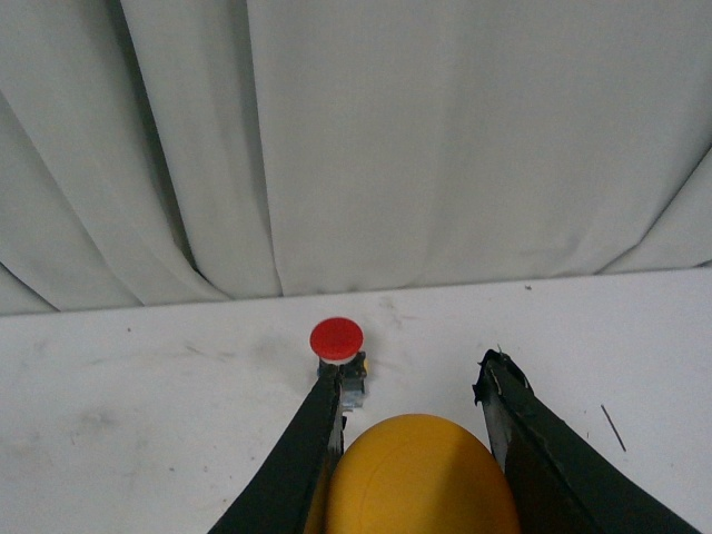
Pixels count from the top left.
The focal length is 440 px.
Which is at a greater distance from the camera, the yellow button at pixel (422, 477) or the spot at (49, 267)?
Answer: the spot at (49, 267)
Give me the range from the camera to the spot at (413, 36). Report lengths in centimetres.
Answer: about 26.2 cm
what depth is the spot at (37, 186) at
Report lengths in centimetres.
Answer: about 31.9 cm
